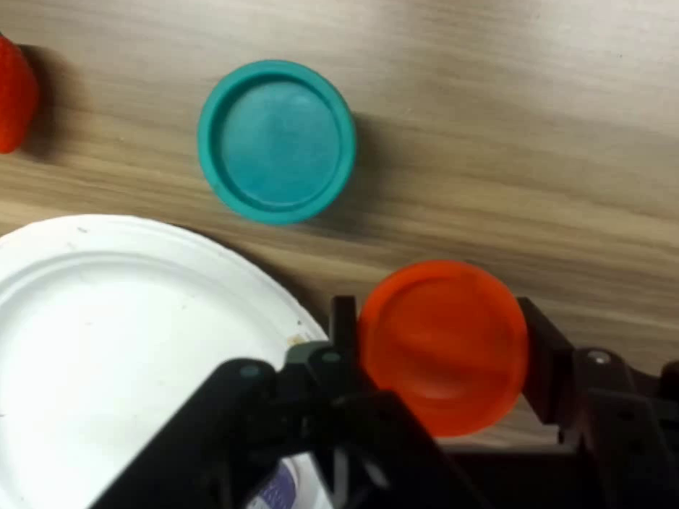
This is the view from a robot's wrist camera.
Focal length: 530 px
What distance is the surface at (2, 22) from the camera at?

Around 227mm.

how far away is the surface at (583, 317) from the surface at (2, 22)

Around 275mm.

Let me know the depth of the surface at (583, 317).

Around 217mm.

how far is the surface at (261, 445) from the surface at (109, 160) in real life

Around 168mm.

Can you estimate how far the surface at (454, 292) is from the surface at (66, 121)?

Around 187mm.

